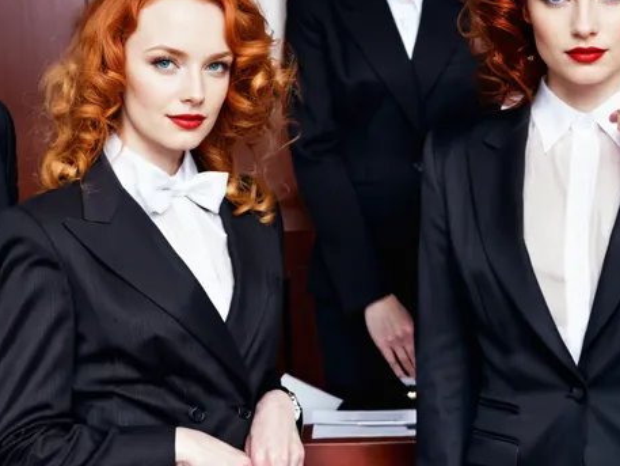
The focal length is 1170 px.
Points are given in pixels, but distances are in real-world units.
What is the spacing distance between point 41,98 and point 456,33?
1.53 metres

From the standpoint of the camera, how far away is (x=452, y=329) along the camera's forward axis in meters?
1.99

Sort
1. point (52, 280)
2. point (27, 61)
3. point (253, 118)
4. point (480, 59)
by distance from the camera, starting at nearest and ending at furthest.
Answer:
1. point (52, 280)
2. point (253, 118)
3. point (480, 59)
4. point (27, 61)

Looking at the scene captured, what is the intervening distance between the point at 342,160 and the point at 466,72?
381mm

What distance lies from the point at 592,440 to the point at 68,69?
3.45 feet

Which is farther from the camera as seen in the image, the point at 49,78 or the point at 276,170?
the point at 276,170

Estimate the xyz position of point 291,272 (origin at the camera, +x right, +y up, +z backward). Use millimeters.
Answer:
(-61, -126, -3774)

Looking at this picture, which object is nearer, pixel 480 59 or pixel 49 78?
pixel 49 78

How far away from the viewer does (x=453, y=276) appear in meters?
1.99

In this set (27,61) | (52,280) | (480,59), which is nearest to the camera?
(52,280)

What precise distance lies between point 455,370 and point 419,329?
0.30 ft

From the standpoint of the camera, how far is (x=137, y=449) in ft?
5.77

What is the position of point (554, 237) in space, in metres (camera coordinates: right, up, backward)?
(0.40, -0.01, -1.94)

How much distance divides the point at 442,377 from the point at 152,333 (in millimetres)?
501

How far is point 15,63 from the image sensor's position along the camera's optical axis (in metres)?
3.82

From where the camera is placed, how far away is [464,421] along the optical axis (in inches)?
77.5

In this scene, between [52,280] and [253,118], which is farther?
[253,118]

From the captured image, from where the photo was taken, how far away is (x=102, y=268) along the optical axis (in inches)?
71.8

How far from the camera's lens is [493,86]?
9.18 feet

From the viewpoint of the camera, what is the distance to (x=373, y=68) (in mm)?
2907

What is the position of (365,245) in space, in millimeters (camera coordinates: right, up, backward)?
(135, -29, -2866)

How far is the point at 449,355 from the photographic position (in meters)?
1.99

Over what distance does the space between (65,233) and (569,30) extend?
85 cm
